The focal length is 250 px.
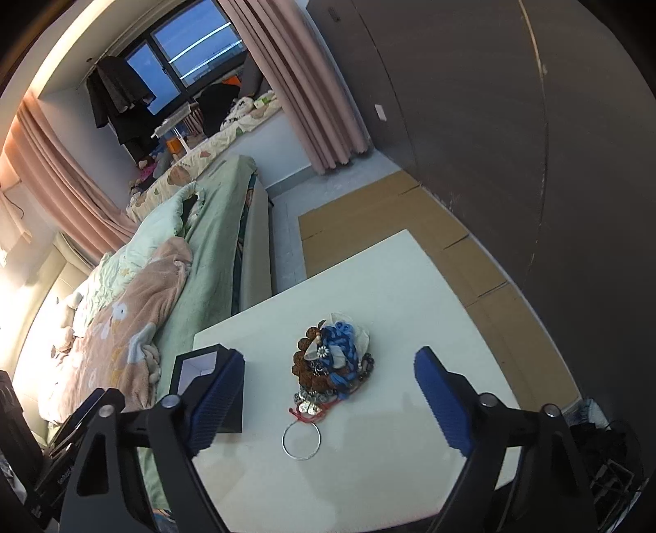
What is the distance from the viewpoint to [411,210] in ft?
3.582

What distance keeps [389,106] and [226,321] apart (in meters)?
1.153

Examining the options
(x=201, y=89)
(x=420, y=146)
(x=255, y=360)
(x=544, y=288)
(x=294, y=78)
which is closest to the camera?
(x=255, y=360)

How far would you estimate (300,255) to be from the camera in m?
1.237

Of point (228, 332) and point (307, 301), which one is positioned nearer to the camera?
point (307, 301)

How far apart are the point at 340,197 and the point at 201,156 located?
3.437ft

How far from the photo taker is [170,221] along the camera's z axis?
821 mm

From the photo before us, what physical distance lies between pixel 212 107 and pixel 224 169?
0.760 m

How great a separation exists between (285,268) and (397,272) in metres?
0.932

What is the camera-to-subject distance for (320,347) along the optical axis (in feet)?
0.932

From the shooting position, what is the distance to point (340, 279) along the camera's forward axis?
385 mm

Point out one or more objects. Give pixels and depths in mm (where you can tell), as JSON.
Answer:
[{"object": "thin silver bangle", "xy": [301, 441]}, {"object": "white table", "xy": [402, 295], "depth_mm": 317}, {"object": "open black box", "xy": [197, 369], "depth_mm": 376}]

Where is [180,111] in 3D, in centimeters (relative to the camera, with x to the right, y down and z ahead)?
(-106.4, -122.2, 127.2)

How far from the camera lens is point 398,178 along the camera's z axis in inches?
51.15

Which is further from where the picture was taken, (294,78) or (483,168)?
(294,78)

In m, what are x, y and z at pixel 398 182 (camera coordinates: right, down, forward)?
(0.386, -0.543, 1.276)

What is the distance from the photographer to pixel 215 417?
3.06 inches

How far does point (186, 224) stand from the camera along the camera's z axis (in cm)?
89.2
